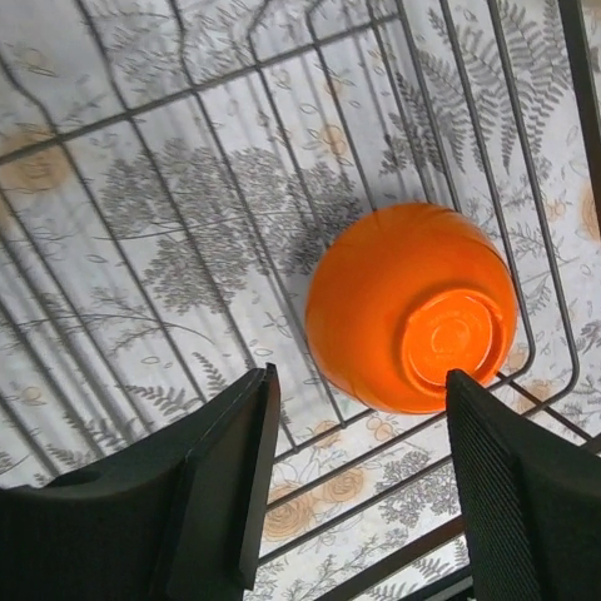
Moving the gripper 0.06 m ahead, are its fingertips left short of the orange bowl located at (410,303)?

yes

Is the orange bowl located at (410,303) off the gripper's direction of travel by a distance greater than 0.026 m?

yes

